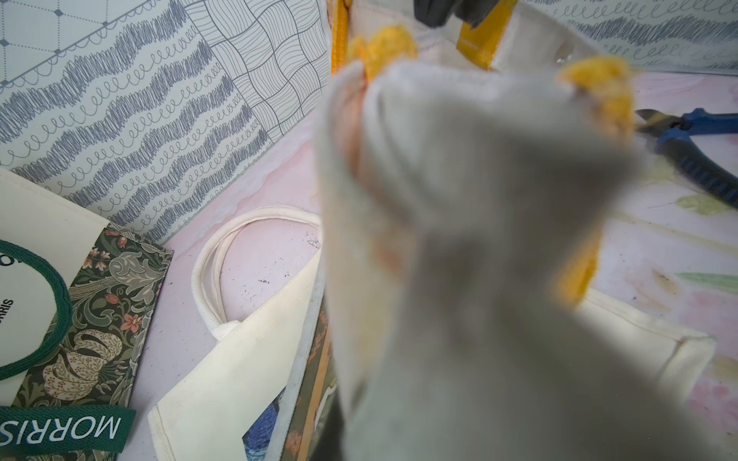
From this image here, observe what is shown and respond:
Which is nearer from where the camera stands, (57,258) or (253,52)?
(57,258)

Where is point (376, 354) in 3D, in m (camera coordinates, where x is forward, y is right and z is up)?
(0.094, 0.005, -0.044)

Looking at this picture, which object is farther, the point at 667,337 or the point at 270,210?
the point at 270,210

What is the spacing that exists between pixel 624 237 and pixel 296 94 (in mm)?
601

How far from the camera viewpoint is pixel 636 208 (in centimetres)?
25.6

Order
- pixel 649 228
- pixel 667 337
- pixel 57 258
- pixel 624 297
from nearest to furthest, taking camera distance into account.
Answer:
pixel 667 337 < pixel 624 297 < pixel 649 228 < pixel 57 258

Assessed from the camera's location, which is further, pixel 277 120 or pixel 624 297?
pixel 277 120

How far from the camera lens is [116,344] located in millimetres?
340

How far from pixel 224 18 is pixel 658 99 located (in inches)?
25.45

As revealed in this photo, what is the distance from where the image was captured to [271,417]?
0.809 feet

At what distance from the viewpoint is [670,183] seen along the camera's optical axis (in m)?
0.259

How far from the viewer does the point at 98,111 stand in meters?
0.387

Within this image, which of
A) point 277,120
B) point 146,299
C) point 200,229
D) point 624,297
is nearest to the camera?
point 624,297

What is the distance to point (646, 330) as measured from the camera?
0.623 ft

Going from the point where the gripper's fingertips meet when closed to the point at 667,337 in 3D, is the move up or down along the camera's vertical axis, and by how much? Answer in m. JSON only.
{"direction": "down", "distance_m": 0.027}

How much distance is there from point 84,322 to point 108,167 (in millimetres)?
230

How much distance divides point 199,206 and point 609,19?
77.5 cm

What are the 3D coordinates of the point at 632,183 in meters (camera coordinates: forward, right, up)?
(0.270, 0.281, 0.040)

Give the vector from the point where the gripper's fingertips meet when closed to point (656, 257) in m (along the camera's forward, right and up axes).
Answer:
(0.132, 0.257, 0.022)

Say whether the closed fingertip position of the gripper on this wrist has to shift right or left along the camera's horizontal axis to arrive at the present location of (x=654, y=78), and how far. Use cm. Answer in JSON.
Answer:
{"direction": "right", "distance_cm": 38.0}

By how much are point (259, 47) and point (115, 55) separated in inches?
8.77

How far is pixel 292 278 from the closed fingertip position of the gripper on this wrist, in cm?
25.4

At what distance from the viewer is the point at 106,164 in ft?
1.362

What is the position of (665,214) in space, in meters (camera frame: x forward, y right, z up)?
(0.245, 0.285, 0.008)

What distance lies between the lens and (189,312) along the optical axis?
14.49 inches

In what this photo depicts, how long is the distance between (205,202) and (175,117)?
158 mm

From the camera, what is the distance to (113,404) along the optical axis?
12.03 inches
